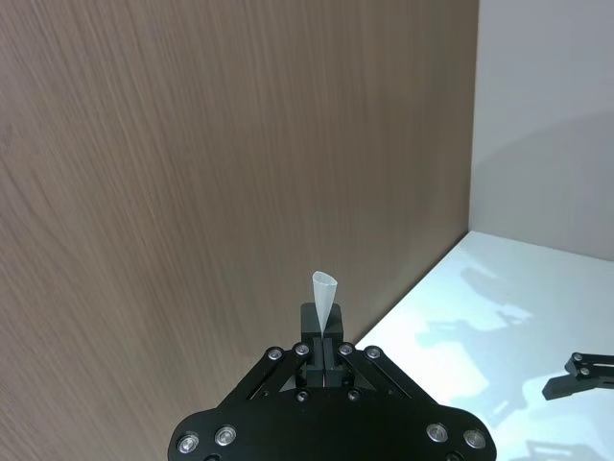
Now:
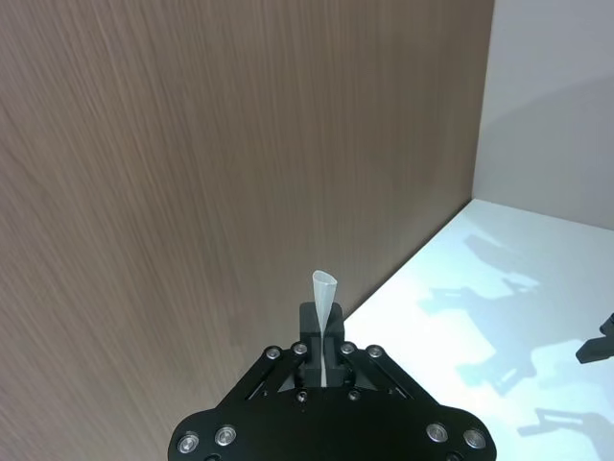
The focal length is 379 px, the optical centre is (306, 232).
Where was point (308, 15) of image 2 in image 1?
[298, 88]
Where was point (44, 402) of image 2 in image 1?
[68, 439]
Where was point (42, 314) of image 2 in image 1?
[69, 361]
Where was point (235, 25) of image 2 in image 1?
[233, 104]
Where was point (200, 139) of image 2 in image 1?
[205, 202]
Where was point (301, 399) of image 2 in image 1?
on the gripper
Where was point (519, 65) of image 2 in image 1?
[504, 108]
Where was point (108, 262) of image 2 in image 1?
[125, 313]
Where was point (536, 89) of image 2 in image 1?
[521, 129]
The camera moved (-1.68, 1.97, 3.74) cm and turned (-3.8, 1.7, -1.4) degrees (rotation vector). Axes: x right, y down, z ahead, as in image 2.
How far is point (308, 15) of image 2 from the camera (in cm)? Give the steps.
Same point in image 1: (298, 88)
Lens distortion: small
With the camera's turn undone = (298, 88) rotated by (3.8, -1.7, 1.4) degrees = (290, 58)
Shift in y = 58 - 15 = 43 px
Pixels from centre = 58 - 232 = -174 px
Depth = (focal length * move down - pixels from centre * move ahead) / shift = (379 * 1.97 - (-174) * 3.74) / 43 = (746.63 - (-650.76)) / 43 = 1397.39 / 43 = 32.5 cm
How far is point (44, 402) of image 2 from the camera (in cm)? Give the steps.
Same point in image 1: (68, 439)
Lens distortion: small
With the camera's turn undone = (68, 439) rotated by (3.8, -1.7, 1.4) degrees = (56, 405)
Shift in x = 56 - 44 = 12 px
Pixels from centre = 56 - 306 = -250 px
Depth = (focal length * move right - pixels from centre * move ahead) / shift = (379 * (-1.68) - (-250) * 3.74) / 12 = (-636.72 - (-935)) / 12 = 298.28 / 12 = 24.9 cm
